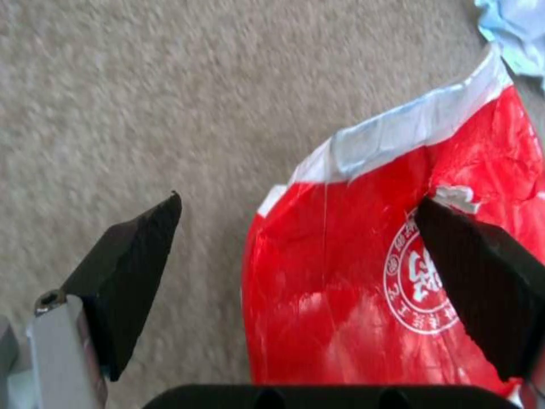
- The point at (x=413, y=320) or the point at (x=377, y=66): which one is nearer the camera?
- the point at (x=413, y=320)
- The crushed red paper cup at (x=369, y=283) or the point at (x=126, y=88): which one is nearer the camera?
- the crushed red paper cup at (x=369, y=283)
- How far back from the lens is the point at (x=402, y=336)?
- about 0.117 m
